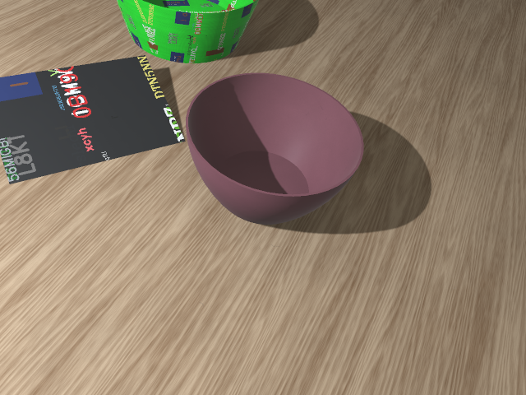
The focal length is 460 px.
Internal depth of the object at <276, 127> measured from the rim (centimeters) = 6
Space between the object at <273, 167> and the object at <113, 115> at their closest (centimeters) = 3
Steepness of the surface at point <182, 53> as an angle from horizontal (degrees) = 74
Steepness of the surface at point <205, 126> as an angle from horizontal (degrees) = 69
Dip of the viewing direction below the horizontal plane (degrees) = 49
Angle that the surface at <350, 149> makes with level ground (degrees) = 76
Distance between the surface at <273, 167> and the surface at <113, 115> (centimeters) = 13
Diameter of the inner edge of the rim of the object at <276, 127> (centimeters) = 12
